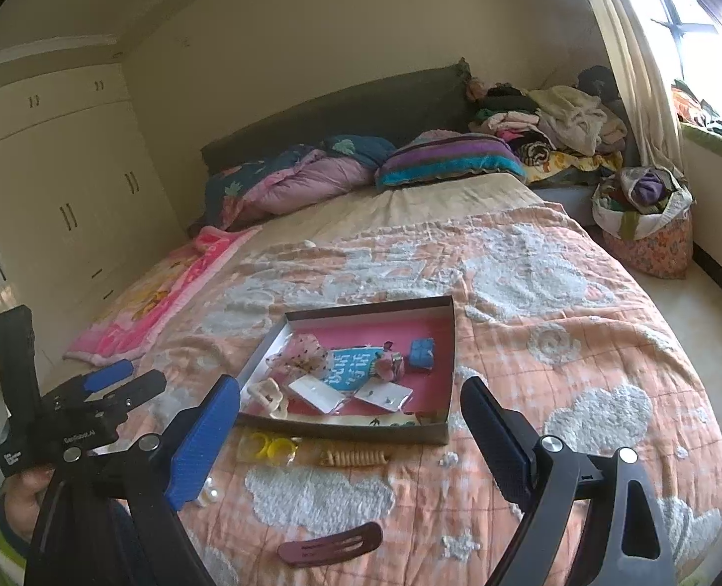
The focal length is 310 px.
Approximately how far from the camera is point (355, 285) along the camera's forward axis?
635mm

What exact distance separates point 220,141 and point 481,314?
2542mm

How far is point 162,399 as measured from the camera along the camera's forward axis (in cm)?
46.7

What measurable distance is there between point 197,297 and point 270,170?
83.0 centimetres

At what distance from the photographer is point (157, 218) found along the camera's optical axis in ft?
7.938

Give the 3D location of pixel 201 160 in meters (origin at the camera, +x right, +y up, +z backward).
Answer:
(-1.434, 1.218, -2.308)

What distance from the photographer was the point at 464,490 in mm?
237

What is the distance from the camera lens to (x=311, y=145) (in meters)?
1.493

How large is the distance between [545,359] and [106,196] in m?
2.997

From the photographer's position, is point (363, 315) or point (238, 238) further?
point (238, 238)

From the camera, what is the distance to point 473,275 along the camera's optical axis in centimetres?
54.4

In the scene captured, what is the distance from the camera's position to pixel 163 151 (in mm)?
2269

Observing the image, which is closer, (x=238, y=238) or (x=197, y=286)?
(x=197, y=286)

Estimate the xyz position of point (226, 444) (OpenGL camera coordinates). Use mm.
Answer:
(-184, -209, -355)

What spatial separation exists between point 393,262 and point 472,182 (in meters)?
0.633

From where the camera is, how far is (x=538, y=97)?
1.343m

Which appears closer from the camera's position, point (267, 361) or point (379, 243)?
point (267, 361)

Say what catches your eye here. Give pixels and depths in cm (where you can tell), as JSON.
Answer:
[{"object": "maroon barrette", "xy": [330, 547], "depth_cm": 21.3}, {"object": "wardrobe", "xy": [54, 172]}]
